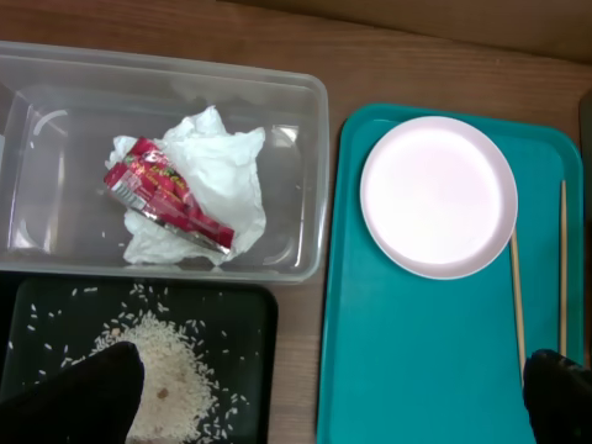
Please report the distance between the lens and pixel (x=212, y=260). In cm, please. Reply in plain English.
Pixel (x=212, y=260) sits 41.7 cm from the camera.

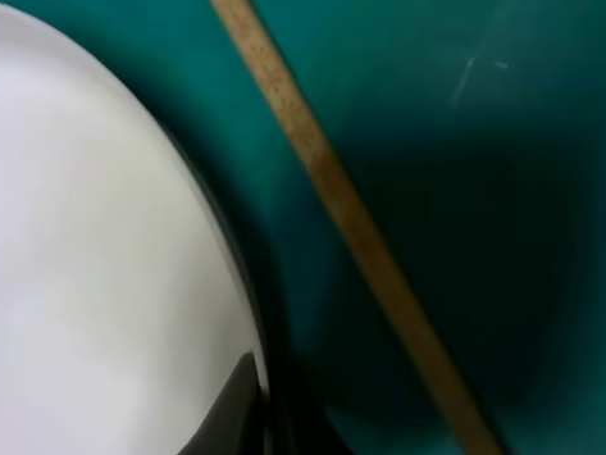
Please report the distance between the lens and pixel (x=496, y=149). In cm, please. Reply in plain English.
Pixel (x=496, y=149) sits 8.2 cm from the camera.

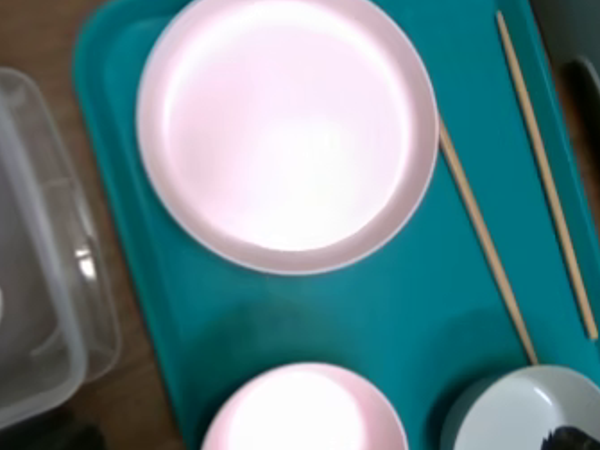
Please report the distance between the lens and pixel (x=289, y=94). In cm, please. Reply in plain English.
Pixel (x=289, y=94) sits 38.2 cm from the camera.

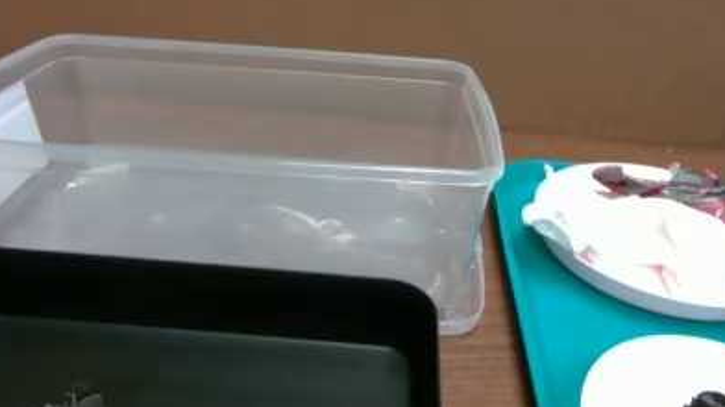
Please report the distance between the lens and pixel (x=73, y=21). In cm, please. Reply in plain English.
Pixel (x=73, y=21) sits 61.1 cm from the camera.

